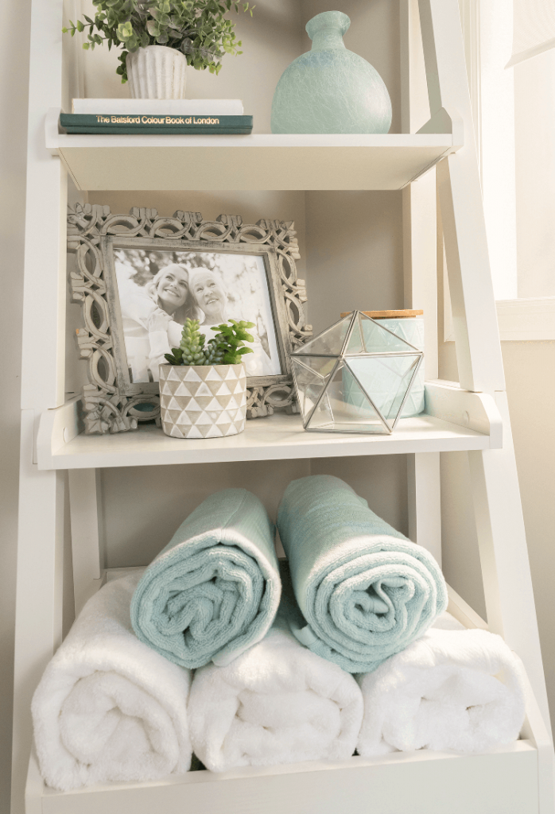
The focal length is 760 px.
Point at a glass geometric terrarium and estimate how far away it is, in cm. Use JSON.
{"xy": [354, 376], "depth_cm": 89.4}
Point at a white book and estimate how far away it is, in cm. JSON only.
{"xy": [160, 106], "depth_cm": 83.9}
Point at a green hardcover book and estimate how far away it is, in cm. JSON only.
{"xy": [155, 125], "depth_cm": 83.7}
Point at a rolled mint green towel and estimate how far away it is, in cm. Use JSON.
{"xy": [354, 575], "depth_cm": 78.5}
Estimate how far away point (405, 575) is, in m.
0.785
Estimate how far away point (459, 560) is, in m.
1.146
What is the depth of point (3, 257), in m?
0.982
